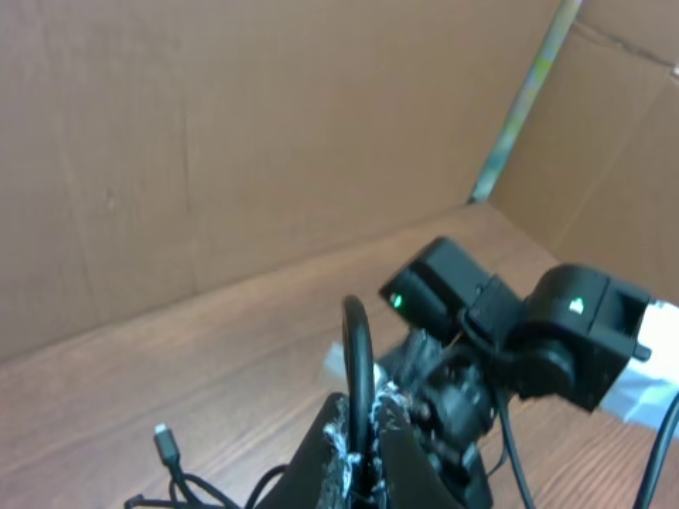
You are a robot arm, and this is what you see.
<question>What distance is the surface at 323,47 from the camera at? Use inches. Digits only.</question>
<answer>24.4</answer>
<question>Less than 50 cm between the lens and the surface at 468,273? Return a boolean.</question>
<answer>true</answer>
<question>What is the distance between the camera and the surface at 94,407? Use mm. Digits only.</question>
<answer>629</answer>
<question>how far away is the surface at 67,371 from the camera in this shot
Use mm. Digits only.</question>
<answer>662</answer>
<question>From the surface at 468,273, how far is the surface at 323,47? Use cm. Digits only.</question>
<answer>43.0</answer>
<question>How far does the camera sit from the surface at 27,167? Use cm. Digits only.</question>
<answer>52.2</answer>
